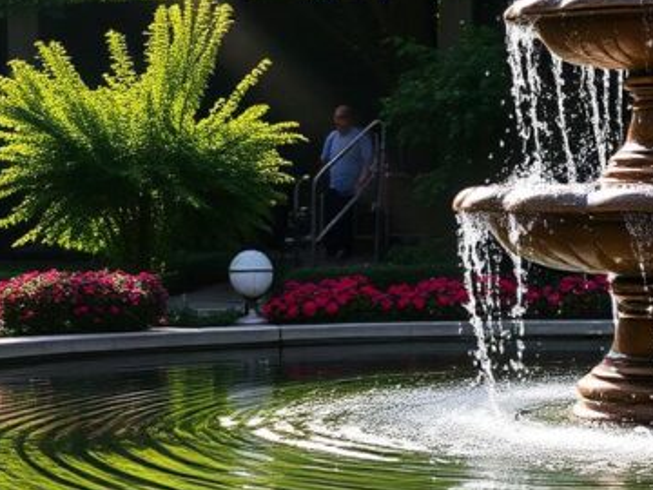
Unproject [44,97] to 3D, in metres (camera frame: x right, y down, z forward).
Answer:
(-2.47, -1.30, 15.01)

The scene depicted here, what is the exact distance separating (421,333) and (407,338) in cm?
15

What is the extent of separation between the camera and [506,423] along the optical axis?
338 inches

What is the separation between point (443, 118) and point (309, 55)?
4939 millimetres

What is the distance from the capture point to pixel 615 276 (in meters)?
8.84

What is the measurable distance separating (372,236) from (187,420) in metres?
11.0

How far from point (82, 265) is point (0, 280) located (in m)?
3.93

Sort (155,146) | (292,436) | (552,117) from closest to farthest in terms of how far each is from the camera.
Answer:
(292,436), (155,146), (552,117)

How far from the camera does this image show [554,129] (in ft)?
59.3

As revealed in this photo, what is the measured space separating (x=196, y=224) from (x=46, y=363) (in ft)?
11.8

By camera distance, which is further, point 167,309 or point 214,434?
point 167,309

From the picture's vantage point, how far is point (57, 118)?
48.8 feet

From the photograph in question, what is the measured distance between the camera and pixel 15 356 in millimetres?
11934

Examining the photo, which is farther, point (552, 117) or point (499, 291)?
point (552, 117)

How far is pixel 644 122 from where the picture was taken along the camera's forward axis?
9009mm

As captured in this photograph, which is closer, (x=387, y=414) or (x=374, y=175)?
(x=387, y=414)

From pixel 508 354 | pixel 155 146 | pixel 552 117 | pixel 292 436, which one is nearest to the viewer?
pixel 292 436

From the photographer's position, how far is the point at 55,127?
14.9 metres

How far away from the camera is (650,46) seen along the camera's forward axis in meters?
8.65

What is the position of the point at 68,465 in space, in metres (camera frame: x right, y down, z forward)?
(-1.12, 0.95, 7.38)

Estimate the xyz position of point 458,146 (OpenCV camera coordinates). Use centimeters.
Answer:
(135, -101, 1741)

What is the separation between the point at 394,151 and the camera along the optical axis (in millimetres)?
20585

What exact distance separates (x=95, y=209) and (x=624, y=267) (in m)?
7.41
